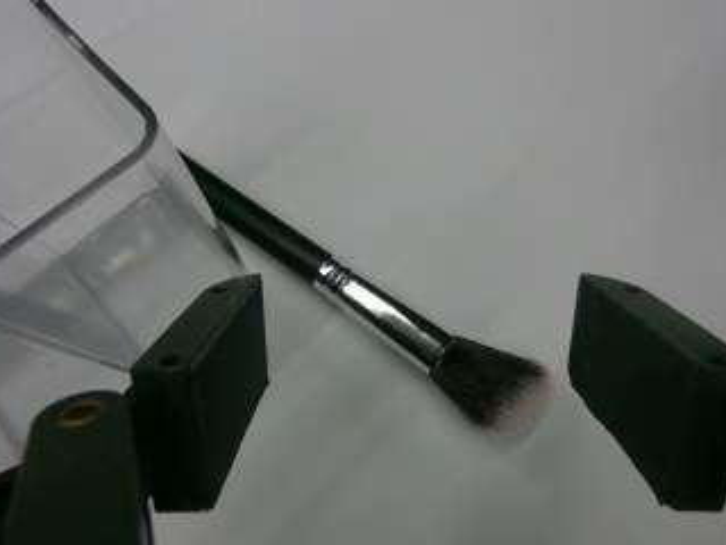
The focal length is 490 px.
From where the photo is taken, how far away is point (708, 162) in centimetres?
18.3

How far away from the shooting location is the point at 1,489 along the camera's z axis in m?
0.063

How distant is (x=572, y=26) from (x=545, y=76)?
0.032m

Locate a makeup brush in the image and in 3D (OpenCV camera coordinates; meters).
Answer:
(389, 316), at (0.008, 0.014, 0.152)

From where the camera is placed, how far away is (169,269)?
16.6 centimetres

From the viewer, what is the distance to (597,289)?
77 millimetres

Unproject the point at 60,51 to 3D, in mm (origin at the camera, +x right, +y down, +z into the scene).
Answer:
(-123, -90, 204)

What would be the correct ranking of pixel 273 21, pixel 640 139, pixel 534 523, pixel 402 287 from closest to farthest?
pixel 534 523 < pixel 402 287 < pixel 640 139 < pixel 273 21

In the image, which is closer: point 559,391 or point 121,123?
point 559,391

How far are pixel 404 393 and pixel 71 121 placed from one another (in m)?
0.162

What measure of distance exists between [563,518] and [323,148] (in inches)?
5.77

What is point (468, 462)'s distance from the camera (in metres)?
0.146

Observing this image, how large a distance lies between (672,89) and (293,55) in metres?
0.155

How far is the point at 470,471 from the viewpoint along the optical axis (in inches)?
5.72

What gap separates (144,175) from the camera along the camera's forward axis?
87 millimetres

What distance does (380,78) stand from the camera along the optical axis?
198 millimetres

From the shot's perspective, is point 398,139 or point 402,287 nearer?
point 402,287

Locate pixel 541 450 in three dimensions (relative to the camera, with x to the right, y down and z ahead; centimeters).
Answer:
(5.4, 5.4, 14.7)

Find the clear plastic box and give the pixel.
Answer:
(37, 205)
